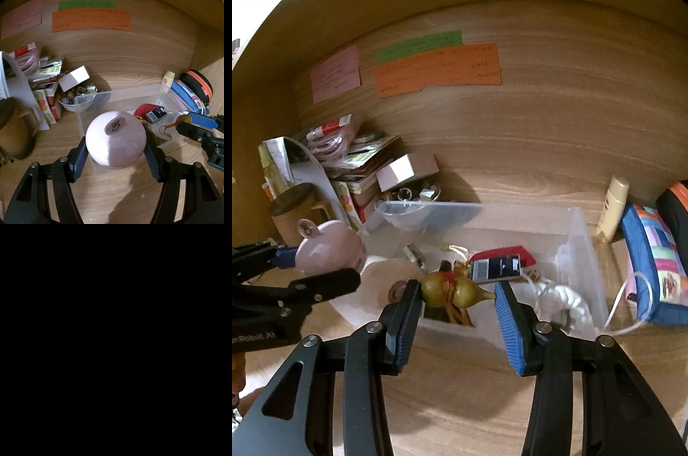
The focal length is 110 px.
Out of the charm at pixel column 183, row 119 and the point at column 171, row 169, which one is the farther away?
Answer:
The charm at pixel column 183, row 119
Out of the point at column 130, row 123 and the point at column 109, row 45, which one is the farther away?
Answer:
The point at column 109, row 45
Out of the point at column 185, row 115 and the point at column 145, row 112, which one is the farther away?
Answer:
The point at column 145, row 112
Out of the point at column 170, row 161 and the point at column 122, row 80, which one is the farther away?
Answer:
The point at column 122, row 80
